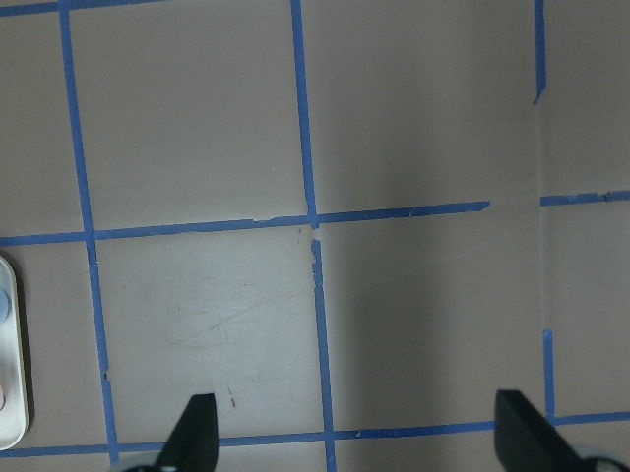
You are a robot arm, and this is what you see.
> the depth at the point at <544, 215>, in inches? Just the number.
18.6
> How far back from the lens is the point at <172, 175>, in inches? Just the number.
18.8
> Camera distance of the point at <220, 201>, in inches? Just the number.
18.8
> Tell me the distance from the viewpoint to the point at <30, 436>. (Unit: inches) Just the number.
19.9
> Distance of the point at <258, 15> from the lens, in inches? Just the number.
18.1
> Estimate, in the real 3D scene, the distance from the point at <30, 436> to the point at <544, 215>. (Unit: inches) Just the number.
24.0
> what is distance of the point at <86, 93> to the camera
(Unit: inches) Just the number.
18.5
